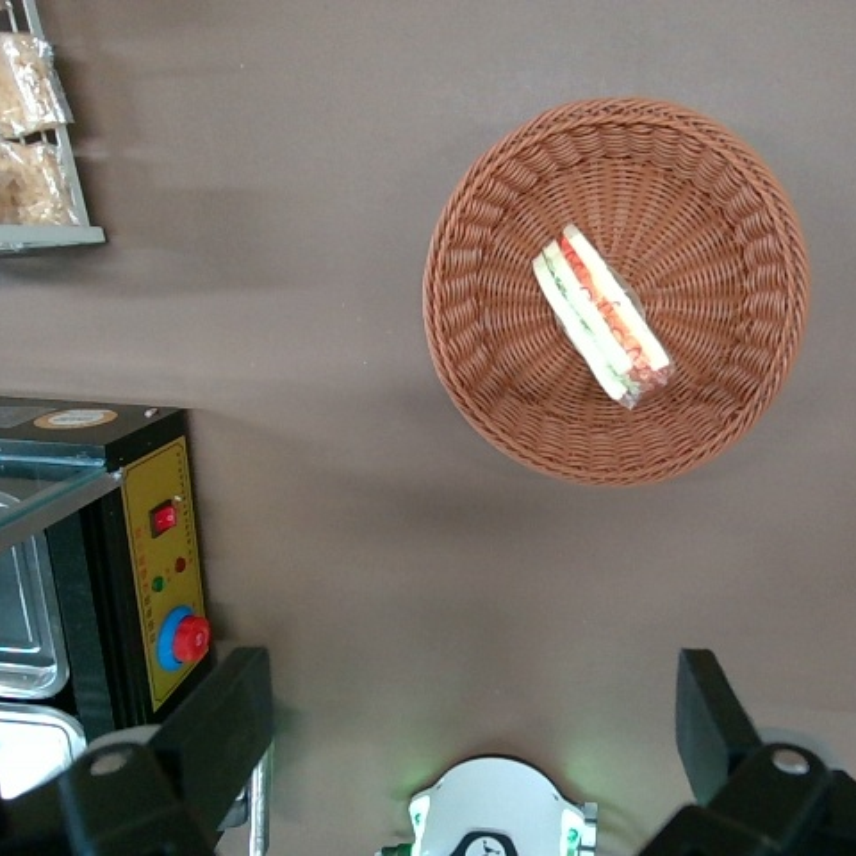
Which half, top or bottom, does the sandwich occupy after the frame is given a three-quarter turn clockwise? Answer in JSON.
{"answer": "top"}

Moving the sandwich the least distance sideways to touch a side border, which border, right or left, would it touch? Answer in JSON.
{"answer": "right"}

